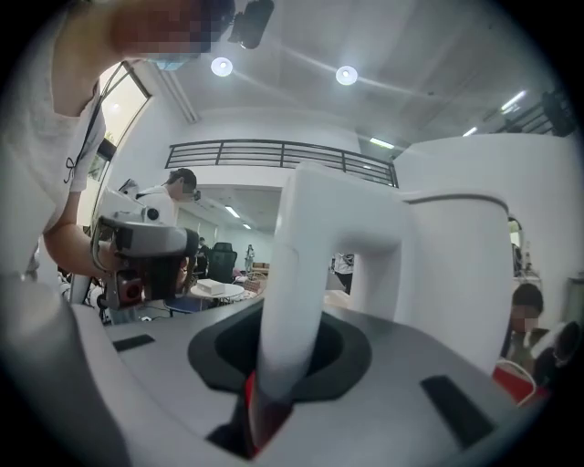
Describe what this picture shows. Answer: A wide-angle view of a bright indoor space with a large white and grey piece of equipment up close, people around it, and a railed upper level behind.
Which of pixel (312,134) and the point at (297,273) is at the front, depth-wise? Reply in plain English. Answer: The point at (297,273) is nearer.
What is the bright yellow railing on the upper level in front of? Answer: The railing is black, not yellow; a white wall is behind it.
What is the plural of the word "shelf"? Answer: Shelves
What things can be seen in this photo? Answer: People, a railing, ceiling lights, an office chair, a table, white and grey equipment
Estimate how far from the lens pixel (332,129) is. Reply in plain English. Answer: About 9.7ft from the camera.
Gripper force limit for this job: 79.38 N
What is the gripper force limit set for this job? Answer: The gripper force limit is 79.38 N.
